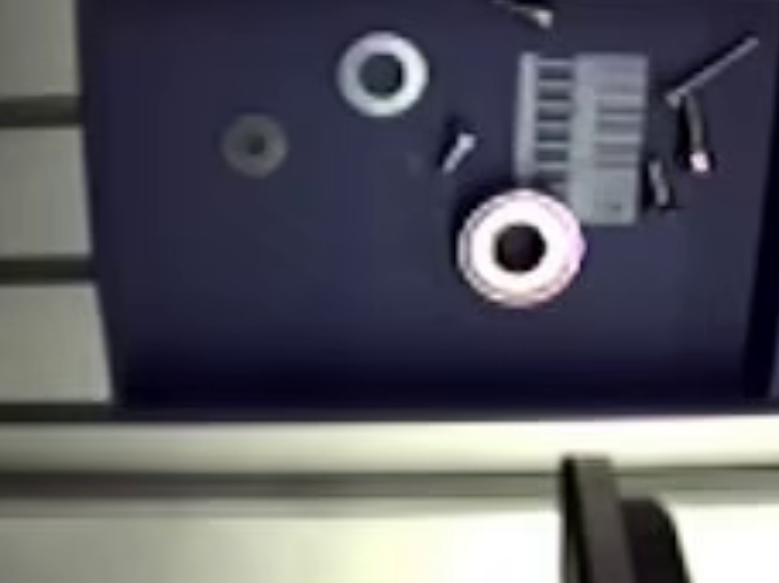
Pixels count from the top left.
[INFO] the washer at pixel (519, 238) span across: 4 centimetres
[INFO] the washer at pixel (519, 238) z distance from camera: 38 centimetres
